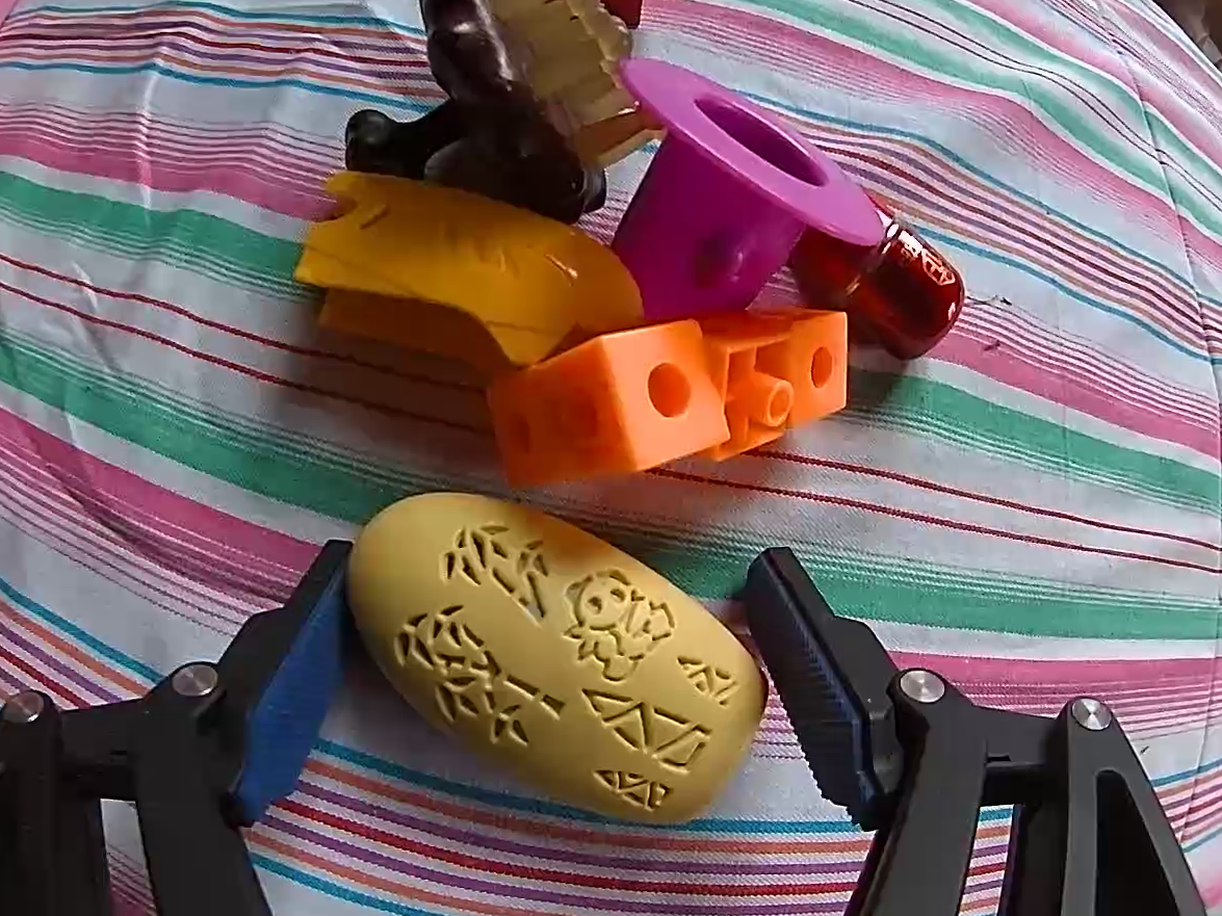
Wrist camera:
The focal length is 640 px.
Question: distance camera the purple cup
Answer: Approximately 11.0 cm.

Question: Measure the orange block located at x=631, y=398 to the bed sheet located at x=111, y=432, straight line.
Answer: Approximately 11.4 cm.

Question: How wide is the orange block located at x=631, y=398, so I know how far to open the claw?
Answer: Approximately 1.9 cm.

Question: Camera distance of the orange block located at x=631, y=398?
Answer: Approximately 8.7 cm.

